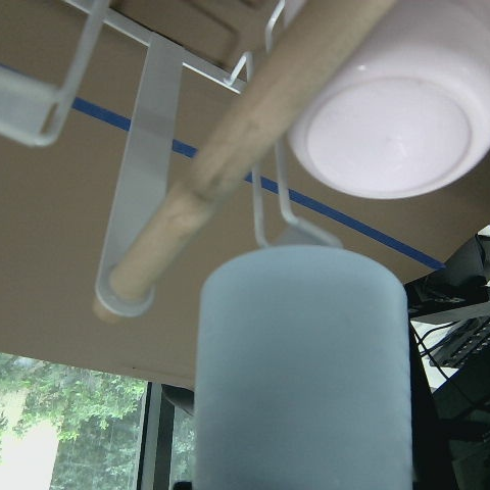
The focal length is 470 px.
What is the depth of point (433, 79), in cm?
11.3
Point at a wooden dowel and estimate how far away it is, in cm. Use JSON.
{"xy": [327, 31], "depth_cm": 8.9}
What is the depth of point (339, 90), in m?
0.118
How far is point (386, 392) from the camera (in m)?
0.114
